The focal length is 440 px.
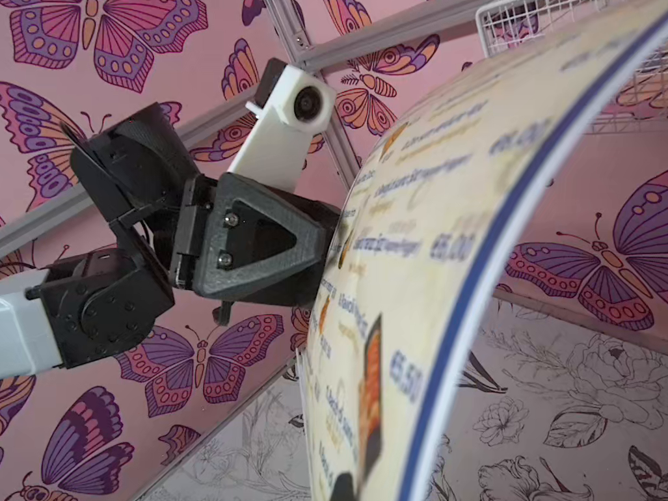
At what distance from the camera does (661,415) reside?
1.395 feet

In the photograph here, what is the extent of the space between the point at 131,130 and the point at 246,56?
504mm

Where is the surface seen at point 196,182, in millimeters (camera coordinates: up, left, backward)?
(37, 79, -259)

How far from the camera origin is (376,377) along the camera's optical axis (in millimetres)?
78

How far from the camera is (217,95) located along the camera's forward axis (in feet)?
2.38

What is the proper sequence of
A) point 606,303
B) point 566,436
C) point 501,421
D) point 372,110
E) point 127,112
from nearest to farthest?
point 566,436, point 501,421, point 606,303, point 127,112, point 372,110

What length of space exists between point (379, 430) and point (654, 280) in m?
0.54

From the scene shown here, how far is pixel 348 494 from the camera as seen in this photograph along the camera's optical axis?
0.08m

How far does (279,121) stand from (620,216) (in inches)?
15.88

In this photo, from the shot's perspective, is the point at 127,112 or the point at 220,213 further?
the point at 127,112

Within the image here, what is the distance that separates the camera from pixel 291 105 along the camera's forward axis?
270 mm

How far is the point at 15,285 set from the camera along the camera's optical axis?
310mm

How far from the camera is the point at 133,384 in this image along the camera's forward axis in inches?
28.63

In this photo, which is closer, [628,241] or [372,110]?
[628,241]

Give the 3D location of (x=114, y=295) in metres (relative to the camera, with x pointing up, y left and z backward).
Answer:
(-0.028, 0.147, -0.307)

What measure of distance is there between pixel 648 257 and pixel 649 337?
0.10 metres

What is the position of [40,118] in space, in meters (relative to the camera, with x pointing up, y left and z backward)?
(0.165, 0.393, -0.614)

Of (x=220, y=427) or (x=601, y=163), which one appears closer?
(x=601, y=163)

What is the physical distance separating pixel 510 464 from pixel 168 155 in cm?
43.5

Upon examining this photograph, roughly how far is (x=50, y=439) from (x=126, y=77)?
1.680ft

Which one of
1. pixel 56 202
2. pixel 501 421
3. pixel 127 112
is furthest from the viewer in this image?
pixel 127 112

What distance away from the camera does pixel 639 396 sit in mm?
451

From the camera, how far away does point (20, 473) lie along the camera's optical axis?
0.67m
